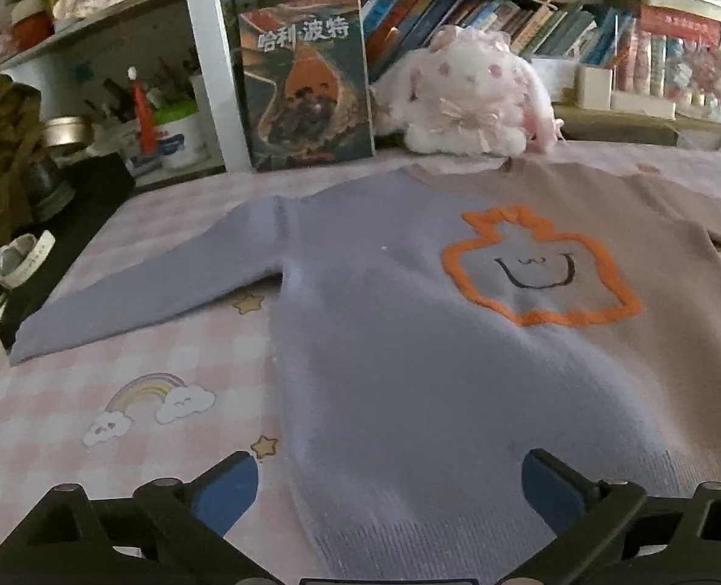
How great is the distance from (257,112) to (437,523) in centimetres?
56.8

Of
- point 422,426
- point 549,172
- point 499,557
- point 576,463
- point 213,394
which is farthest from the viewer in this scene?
point 549,172

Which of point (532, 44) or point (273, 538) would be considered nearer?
point (273, 538)

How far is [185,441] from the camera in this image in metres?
0.262

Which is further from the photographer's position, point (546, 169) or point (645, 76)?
point (645, 76)

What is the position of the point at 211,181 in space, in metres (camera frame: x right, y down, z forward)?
(-0.218, -0.166, 0.634)

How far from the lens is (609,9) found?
0.595m

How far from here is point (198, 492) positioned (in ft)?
0.306

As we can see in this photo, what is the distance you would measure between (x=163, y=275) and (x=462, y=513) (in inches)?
14.16

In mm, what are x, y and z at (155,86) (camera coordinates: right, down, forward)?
(-387, -396, 737)

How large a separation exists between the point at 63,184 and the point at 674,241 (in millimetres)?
750

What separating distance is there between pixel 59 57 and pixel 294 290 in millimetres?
878

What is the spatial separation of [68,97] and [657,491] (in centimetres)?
111.9

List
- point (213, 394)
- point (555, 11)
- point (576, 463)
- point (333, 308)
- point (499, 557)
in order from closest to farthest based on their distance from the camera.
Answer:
point (499, 557) < point (576, 463) < point (213, 394) < point (333, 308) < point (555, 11)

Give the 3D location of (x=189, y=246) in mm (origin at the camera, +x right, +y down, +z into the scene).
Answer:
(-182, -52, 461)

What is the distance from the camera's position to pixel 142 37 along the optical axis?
76.1 centimetres

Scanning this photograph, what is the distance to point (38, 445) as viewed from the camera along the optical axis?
0.269 m

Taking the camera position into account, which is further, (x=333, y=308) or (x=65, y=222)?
(x=65, y=222)

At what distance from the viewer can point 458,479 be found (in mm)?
207

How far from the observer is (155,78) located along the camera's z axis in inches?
29.39

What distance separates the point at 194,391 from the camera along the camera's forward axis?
0.974ft

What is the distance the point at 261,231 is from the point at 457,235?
188 millimetres

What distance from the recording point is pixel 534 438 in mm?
216
